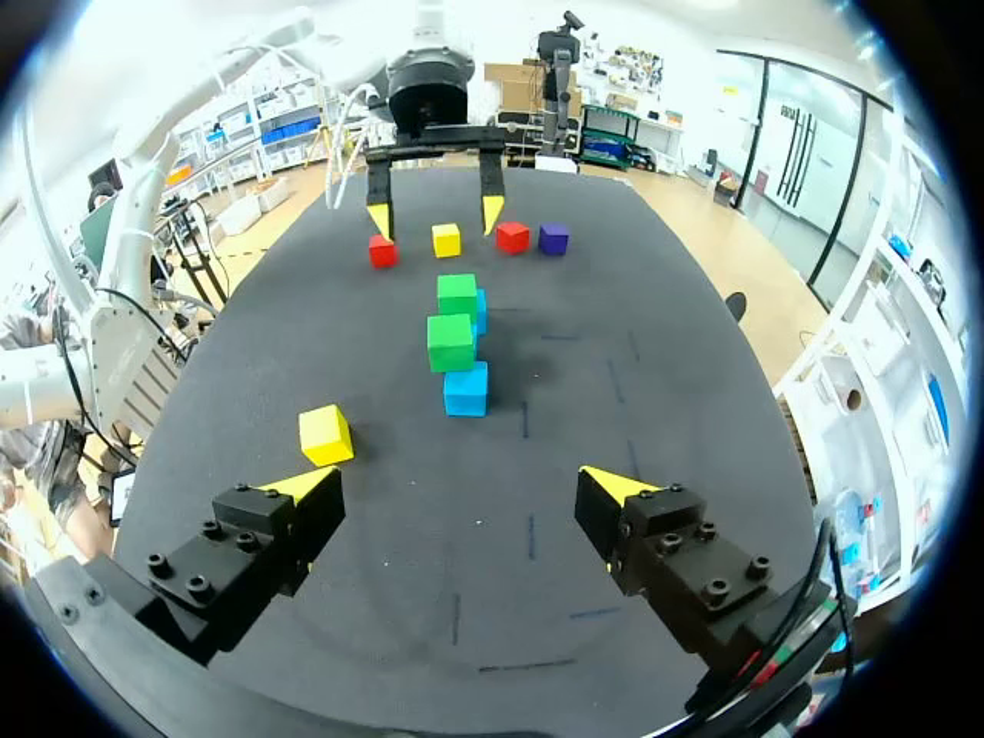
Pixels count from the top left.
**The yellow cube seen at (326, 438): which way does the red cube seen at (511, 234) have to move to get there, right or left?
a: right
b: left**
b

**Horizontal position check: is the yellow cube seen at (326, 438) right or left of the small purple cube seen at (555, 234) in the image?
a: right
b: left**
b

**In the image, should the yellow cube seen at (326, 438) move up or down to reach the red cube seen at (511, 234)?
a: down
b: up**
b

**To move the red cube seen at (511, 234) onto the spot where the green cube seen at (449, 331) is, which way and how far in camera left/right, up/down and forward/back?
a: right: 6.3 cm; up: 12.9 cm; back: 14.8 cm
b: left: 6.3 cm; down: 12.9 cm; back: 14.8 cm
c: right: 6.3 cm; down: 12.9 cm; back: 14.8 cm
d: left: 6.3 cm; up: 12.9 cm; back: 14.8 cm**
b

**I need to know whether the green cube seen at (449, 331) is too wide for fingers that open to 6 cm. Is it?
a: No
b: Yes**
a

